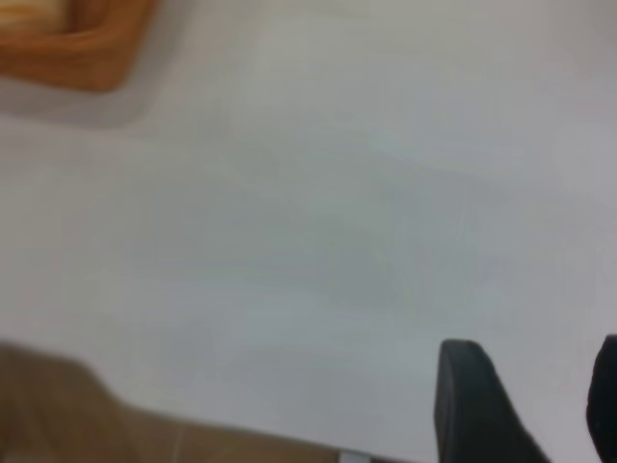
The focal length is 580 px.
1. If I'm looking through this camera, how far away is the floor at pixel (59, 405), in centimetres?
39.4 cm.
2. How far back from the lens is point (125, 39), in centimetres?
44.4 cm.
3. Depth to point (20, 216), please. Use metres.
0.449 m.
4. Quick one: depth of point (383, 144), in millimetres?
510 mm.
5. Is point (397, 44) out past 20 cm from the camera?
Yes.
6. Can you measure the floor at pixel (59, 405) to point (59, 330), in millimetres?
52 mm.
